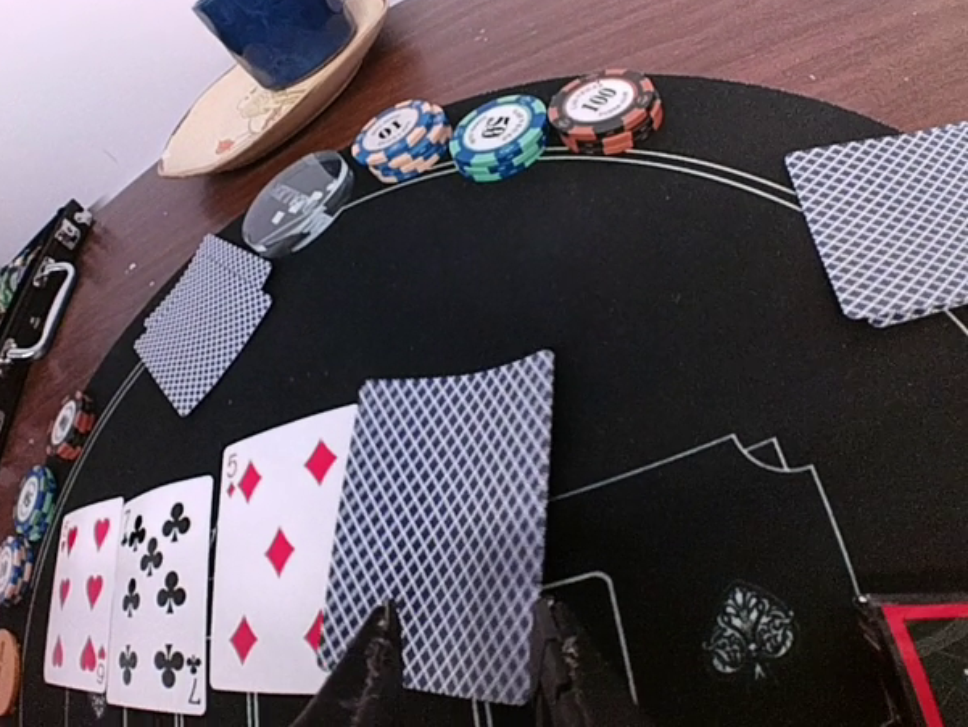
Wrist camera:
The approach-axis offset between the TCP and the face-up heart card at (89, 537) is 79 millimeters.
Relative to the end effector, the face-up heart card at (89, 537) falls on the left.
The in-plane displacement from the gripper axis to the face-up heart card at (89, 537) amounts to 169 millimeters left and 74 millimeters down.
